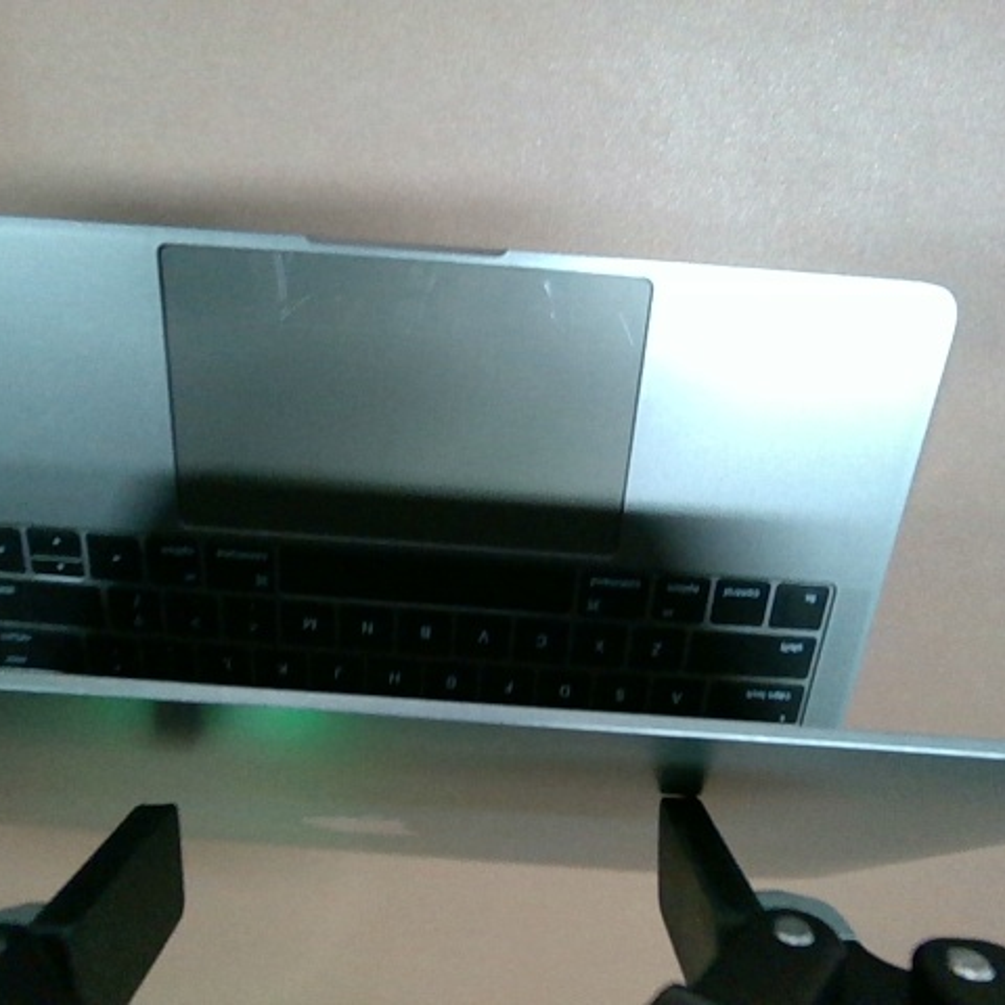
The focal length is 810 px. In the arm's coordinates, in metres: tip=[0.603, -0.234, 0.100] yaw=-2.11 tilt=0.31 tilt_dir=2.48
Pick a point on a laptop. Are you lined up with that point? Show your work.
Laptop: at (225, 470)
Spot straight below the gripper: (427, 795)
Error right in the picture: about -0.067 m
Error up in the picture: about 0.040 m
Picture right, in the arm's axes = (cos(yaw), sin(yaw)) = (cos(-2.11), sin(-2.11)) = (-0.513, -0.858)
Picture up, in the arm's axes = (-sin(yaw), cos(yaw)) = (0.858, -0.513)
Move = error right * picture right + error up * picture up = -0.067 * (-0.513, -0.858) + 0.040 * (0.858, -0.513) = (0.069, 0.037) m
Goal = tip + move = (0.603, -0.234) + (0.069, 0.037) = (0.672, -0.197) m
Length of the move = sqrt(0.069^2 + 0.037^2) = 0.078 m
Lined up (within 0.02 m)? 0.078 >= 0.02, so no
